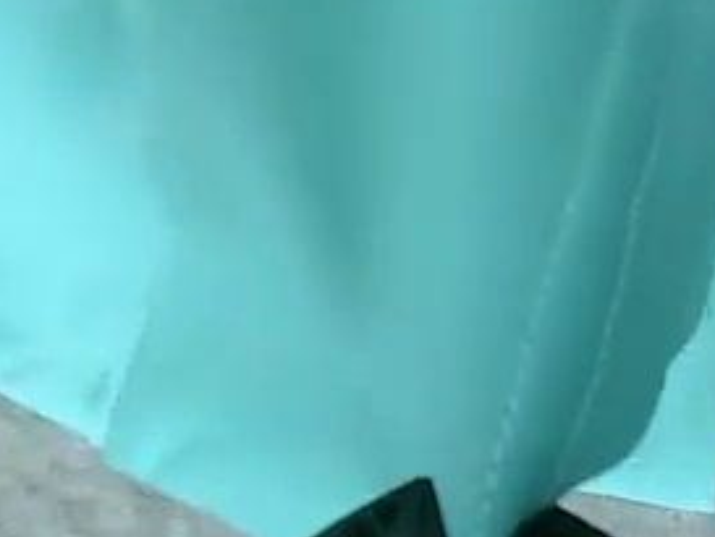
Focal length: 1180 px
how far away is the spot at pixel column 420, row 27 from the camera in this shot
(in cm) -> Approx. 18 centimeters
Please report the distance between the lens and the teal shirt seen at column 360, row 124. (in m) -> Approx. 0.19 meters
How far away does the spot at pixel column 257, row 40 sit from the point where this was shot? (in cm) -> Approx. 20 centimeters
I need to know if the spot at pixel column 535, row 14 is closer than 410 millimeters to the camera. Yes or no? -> Yes
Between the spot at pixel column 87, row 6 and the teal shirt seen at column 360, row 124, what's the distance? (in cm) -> Approx. 5 centimeters
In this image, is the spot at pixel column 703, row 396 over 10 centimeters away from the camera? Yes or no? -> Yes
